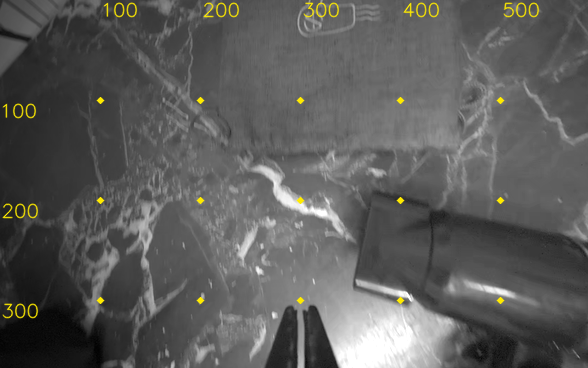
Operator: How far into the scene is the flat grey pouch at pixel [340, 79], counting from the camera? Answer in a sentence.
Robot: The photo places the flat grey pouch at pixel [340, 79] at a depth of 20.7 cm.
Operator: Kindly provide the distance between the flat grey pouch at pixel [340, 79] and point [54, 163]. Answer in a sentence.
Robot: The straight-line distance between the flat grey pouch at pixel [340, 79] and point [54, 163] is 33.8 cm.
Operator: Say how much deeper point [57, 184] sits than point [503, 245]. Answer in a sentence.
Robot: The depth of point [57, 184] exceeds that of point [503, 245] by 14.6 cm.
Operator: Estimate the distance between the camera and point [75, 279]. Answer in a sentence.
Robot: Relative to the camera, point [75, 279] sits at a depth of 27.4 cm.
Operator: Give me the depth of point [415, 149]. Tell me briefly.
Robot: The camera depth at point [415, 149] is 20.0 cm.
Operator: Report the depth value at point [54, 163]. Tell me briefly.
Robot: The camera is separated from point [54, 163] by 28.4 cm.
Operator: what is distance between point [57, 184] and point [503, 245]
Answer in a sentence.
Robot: Measured in 3D, the distance from point [57, 184] to point [503, 245] is 42.8 cm.
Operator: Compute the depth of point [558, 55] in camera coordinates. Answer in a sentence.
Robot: In this image, the depth of point [558, 55] is roughly 17.7 cm.
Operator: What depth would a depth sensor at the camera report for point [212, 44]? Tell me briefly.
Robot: Point [212, 44] appears at a camera distance of 24.2 cm.
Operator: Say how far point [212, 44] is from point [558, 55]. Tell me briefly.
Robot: The 3D distance between point [212, 44] and point [558, 55] comes to 29.7 cm.
